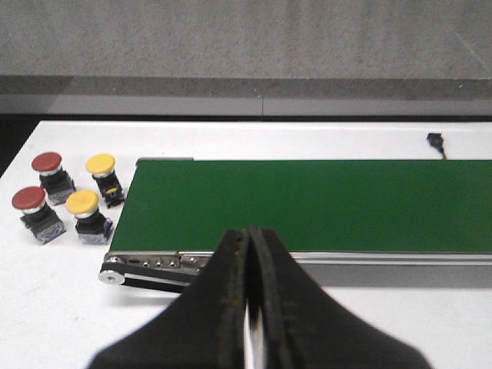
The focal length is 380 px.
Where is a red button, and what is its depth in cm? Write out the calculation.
Location: (47, 161)
Opposite edges: (32, 161), (61, 161)
Apparent span = 61 - 32 = 29 px
Actual span ≈ 3.7 cm
Depth = focal length · actual span / apparent span = 380 · 3.7 / 29 = 48.5 cm
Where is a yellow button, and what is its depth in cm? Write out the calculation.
Location: (101, 163)
Opposite edges: (86, 164), (114, 164)
Apparent span = 114 - 86 = 28 px
Actual span ≈ 3.7 cm
Depth = focal length · actual span / apparent span = 380 · 3.7 / 28 = 50.2 cm
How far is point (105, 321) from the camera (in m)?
0.42
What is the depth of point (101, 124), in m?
0.69
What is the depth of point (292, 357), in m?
0.06
